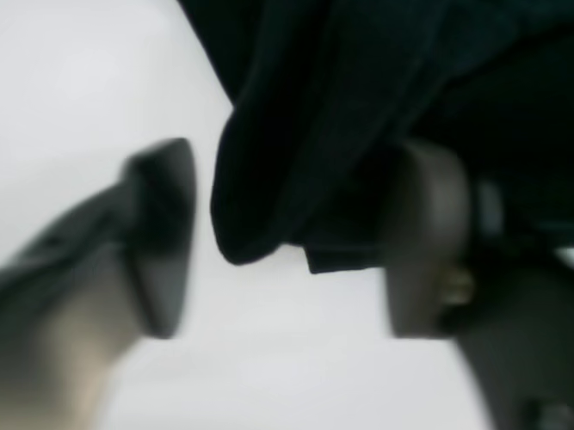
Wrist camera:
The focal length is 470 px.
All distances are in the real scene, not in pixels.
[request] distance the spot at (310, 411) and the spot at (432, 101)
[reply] 13.5 cm
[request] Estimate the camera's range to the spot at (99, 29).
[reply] 12.1 cm
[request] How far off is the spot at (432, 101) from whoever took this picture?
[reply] 9.8 cm
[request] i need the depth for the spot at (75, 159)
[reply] 14.6 cm
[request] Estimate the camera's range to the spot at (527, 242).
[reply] 7.5 cm
